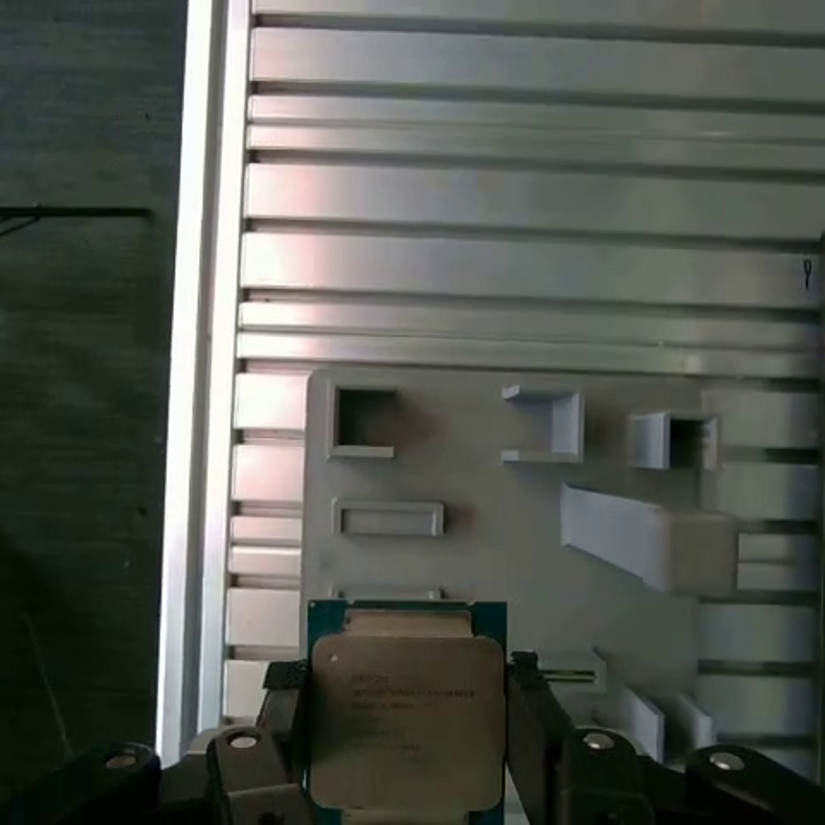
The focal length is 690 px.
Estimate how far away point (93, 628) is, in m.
1.219
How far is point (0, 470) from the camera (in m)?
1.235
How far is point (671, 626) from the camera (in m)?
0.371
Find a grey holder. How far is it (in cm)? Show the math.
Pixel: (683, 550)
Endpoints: (641, 578), (655, 503)
Size in pixels = √((655 - 641)² + (578 - 503)²) = 76 px
Physical size ≈ 2.7 cm
Distance from the camera = focal length × physical size / size in pixels = 690 × 2.7 / 76 = 24.5 cm
